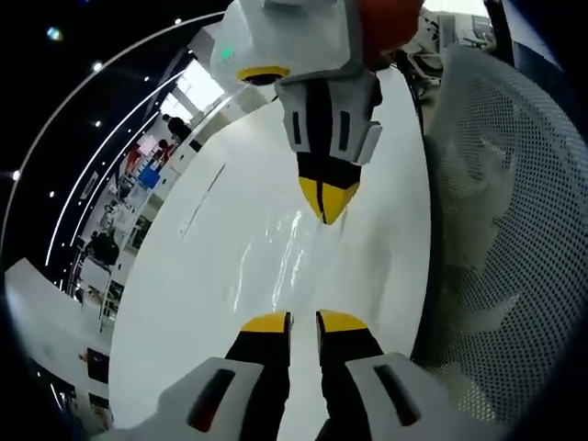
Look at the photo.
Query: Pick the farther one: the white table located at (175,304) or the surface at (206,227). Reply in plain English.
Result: It would be the surface at (206,227).
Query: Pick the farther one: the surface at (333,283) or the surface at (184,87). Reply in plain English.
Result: It would be the surface at (184,87).
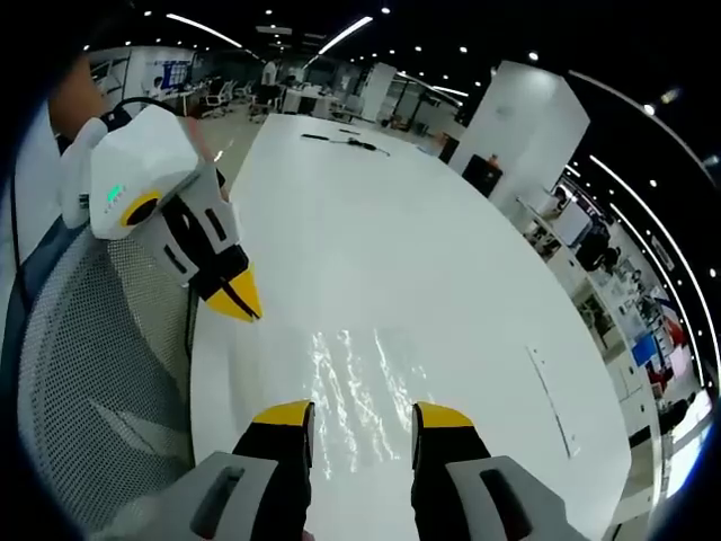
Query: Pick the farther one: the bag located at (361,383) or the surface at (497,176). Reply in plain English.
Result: It would be the surface at (497,176).
